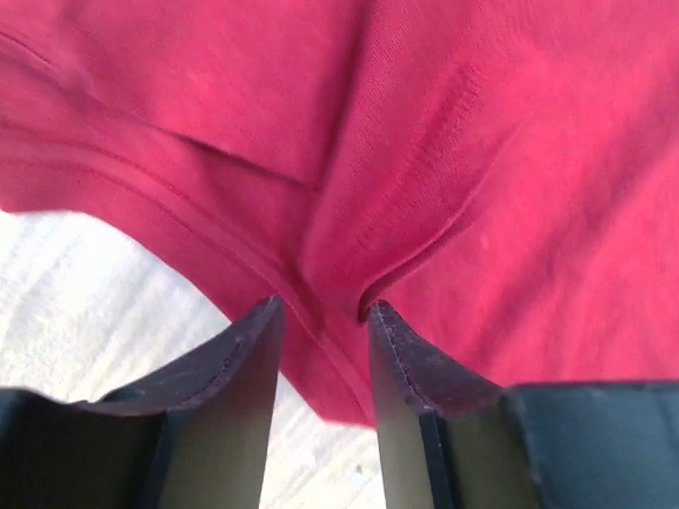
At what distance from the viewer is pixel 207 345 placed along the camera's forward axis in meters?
0.102

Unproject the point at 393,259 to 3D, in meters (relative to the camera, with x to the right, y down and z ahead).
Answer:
(0.020, 0.002, 0.169)

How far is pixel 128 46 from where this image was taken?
141 mm

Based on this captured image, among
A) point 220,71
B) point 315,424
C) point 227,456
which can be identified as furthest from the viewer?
point 315,424

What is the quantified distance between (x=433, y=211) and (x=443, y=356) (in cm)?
7.9

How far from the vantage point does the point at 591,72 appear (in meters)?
0.154

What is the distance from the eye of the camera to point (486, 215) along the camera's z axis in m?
0.169

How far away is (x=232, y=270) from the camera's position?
16.7cm

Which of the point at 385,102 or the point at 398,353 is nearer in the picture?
the point at 398,353

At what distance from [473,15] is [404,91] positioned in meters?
0.031

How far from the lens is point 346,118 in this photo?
0.150m

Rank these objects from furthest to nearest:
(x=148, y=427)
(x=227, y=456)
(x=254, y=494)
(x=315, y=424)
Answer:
(x=315, y=424) → (x=254, y=494) → (x=227, y=456) → (x=148, y=427)

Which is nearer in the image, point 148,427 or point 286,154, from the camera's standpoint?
point 148,427

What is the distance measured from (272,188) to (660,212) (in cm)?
14.8

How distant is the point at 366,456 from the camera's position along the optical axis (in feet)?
0.679

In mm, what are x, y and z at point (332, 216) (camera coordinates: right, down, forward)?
(-2, -13, 160)

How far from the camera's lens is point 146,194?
0.158 metres

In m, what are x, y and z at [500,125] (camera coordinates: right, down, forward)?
(0.055, -0.044, 0.157)

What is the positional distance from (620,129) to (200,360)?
15.9 centimetres

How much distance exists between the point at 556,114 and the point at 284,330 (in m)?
0.125

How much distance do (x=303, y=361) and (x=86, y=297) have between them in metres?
0.085

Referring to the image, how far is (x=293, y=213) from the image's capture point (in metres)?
0.164

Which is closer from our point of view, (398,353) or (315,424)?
(398,353)
